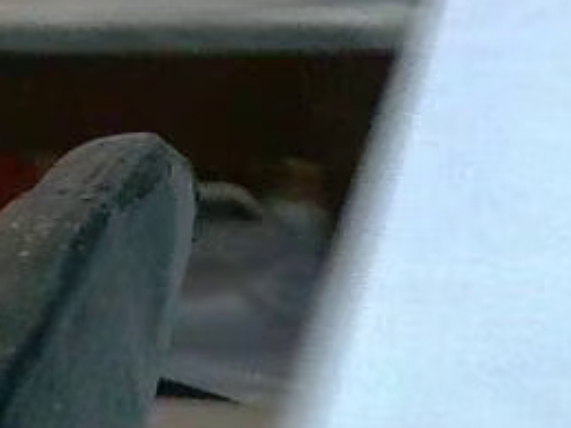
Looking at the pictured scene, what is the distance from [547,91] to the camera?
32.9 cm

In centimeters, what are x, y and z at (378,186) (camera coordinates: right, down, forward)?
(3.0, -0.9, 28.7)

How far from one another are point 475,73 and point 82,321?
298 millimetres

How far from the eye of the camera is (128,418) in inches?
3.40

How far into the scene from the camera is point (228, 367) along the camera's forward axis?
916mm

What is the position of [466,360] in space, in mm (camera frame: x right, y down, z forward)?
(44, 35, 216)

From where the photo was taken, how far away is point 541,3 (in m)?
0.402

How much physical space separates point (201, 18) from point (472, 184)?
0.196 meters

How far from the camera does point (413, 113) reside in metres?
0.327

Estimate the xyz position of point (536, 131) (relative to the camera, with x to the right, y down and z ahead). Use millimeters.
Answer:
(88, -29, 305)

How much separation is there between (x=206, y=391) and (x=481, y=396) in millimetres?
769

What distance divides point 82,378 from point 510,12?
36.1 cm

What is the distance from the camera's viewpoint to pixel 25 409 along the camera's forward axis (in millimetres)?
66

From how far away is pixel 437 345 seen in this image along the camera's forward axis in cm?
22.2

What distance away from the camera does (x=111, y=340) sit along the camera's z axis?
0.080m

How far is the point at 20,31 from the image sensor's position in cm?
45.7

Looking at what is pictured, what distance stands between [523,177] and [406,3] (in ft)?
0.532
